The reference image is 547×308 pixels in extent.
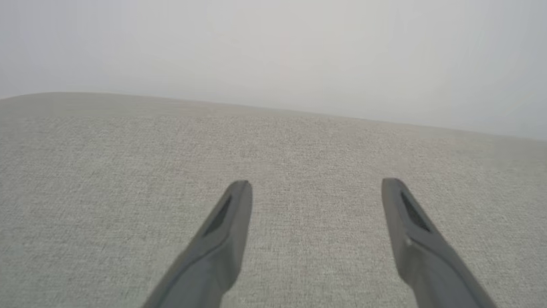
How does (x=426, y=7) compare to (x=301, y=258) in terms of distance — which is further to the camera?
(x=426, y=7)

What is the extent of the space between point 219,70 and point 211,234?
539mm

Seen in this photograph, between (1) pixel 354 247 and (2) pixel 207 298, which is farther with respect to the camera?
(1) pixel 354 247

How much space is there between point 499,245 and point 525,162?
0.157 m

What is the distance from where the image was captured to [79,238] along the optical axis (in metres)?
0.244

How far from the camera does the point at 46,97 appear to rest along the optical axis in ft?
1.466

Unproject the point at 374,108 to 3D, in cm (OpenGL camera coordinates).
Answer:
(20.1, 9.0, -63.1)

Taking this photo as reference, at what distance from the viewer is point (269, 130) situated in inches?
14.68

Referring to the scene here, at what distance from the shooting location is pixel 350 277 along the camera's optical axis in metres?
0.221

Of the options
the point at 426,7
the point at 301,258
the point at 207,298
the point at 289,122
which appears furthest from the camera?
the point at 426,7

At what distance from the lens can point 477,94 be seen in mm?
613

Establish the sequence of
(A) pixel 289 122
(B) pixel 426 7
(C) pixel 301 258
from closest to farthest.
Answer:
(C) pixel 301 258 < (A) pixel 289 122 < (B) pixel 426 7

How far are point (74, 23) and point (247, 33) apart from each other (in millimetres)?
273

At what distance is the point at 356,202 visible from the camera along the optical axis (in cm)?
27.6

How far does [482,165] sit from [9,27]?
722 millimetres

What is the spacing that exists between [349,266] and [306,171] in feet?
0.347

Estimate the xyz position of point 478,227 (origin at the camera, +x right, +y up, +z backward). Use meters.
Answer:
(0.170, -0.062, -0.254)

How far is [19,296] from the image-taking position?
20.8 centimetres

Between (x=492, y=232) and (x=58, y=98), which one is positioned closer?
(x=492, y=232)

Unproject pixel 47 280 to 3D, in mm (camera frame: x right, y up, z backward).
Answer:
(-134, -76, -216)

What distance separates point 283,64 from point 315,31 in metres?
0.082

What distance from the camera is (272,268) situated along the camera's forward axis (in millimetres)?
226

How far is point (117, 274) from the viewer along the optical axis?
221mm
